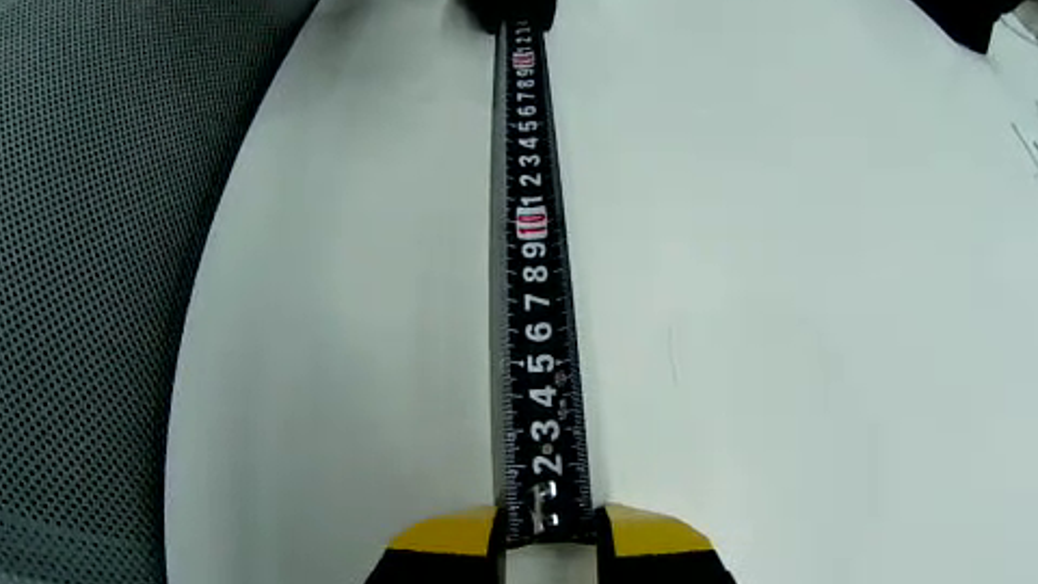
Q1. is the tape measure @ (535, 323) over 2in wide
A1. No

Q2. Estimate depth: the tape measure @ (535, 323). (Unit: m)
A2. 0.139

